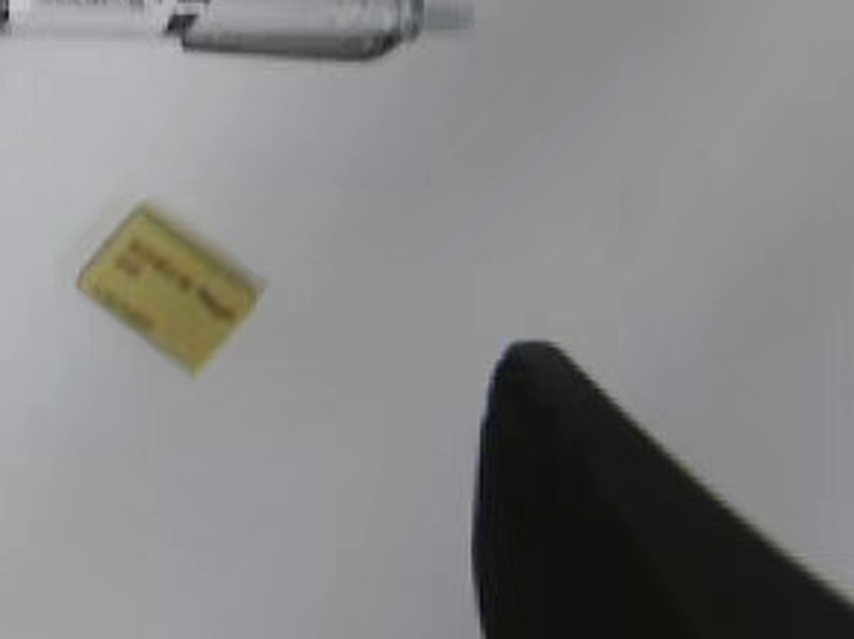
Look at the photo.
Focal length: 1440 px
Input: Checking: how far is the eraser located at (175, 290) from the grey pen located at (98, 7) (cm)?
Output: approx. 6.1 centimetres
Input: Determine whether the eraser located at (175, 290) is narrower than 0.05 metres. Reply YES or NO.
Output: YES
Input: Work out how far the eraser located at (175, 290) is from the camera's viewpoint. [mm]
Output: approx. 298 millimetres
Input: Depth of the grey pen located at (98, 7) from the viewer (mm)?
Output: approx. 284 millimetres
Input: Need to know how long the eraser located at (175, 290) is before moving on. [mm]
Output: approx. 34 millimetres
